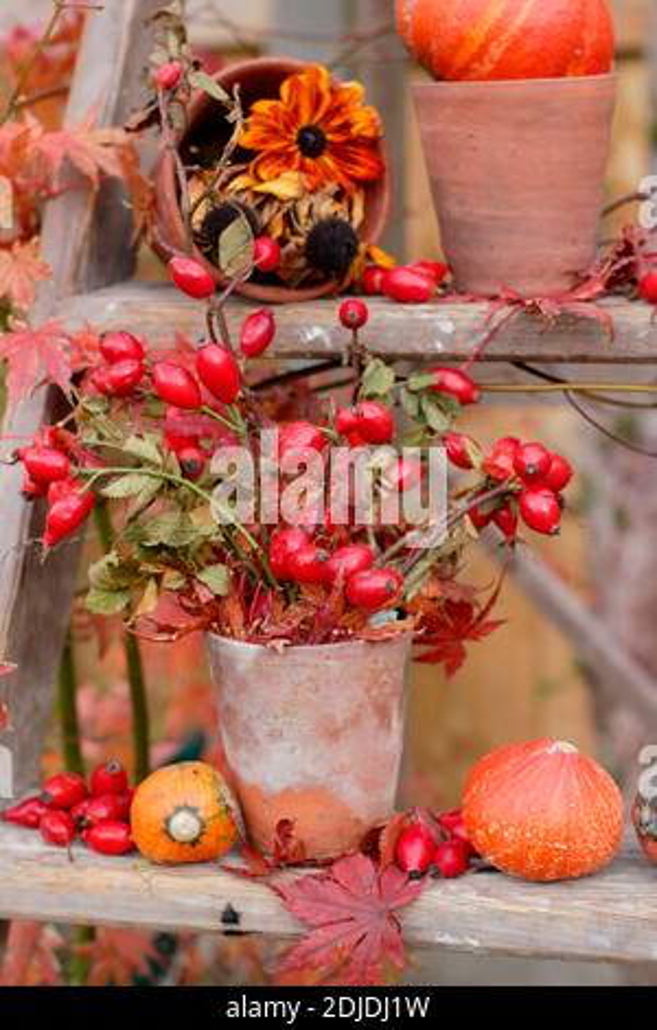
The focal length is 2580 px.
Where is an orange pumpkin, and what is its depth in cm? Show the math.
Pixel: (544, 811)
Endpoints: (467, 790), (620, 833)
Span in pixels = √((620 − 467)² + (833 − 790)²) = 159 px
Real span ≈ 7.1 cm
Distance from the camera = focal length × real span / span in pixels = 2580 × 7.1 / 159 = 115.2 cm
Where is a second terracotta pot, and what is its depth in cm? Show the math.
Pixel: (215, 136)
Endpoints: (215, 75), (294, 301)
Span in pixels = √((294 − 215)² + (301 − 75)²) = 239 px
Real span ≈ 11.8 cm
Distance from the camera = focal length × real span / span in pixels = 2580 × 11.8 / 239 = 127.4 cm
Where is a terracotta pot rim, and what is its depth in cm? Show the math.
Pixel: (307, 647)
Endpoints: (211, 641), (410, 643)
Span in pixels = √((410 − 211)² + (643 − 641)²) = 199 px
Real span ≈ 9.0 cm
Distance from the camera = focal length × real span / span in pixels = 2580 × 9.0 / 199 = 116.7 cm
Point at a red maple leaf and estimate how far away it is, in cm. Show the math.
Pixel: (347, 923)
Endpoints: (298, 982), (393, 866)
Span in pixels = √((393 − 298)² + (982 − 866)²) = 150 px
Real span ≈ 6.6 cm
Distance from the camera = focal length × real span / span in pixels = 2580 × 6.6 / 150 = 113.5 cm
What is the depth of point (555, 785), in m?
1.15
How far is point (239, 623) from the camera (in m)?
1.17
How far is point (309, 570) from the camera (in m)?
1.13
